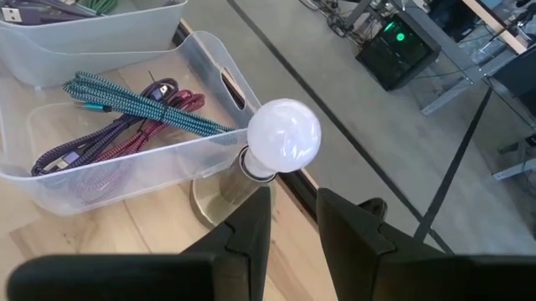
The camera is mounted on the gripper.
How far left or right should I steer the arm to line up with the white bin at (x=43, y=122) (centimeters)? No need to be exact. From here, 23 cm left.
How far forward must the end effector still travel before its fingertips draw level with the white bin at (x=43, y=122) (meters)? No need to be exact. Approx. 0.16 m.
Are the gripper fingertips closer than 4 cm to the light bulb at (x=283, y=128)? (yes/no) No.
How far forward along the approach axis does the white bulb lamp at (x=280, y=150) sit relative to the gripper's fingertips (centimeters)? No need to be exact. 9 cm from the fingertips.
